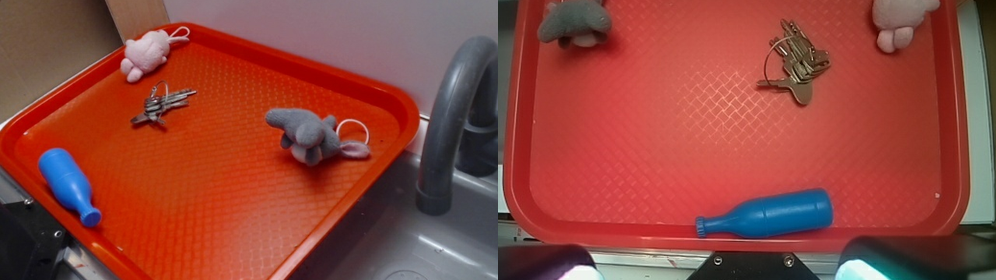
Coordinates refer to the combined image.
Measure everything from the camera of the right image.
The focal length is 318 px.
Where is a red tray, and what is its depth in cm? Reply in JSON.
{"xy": [703, 157], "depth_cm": 28.2}
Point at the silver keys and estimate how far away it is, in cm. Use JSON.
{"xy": [796, 61], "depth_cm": 28.4}
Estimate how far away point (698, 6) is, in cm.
29.5
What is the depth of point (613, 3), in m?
0.30
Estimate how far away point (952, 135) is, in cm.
26.8
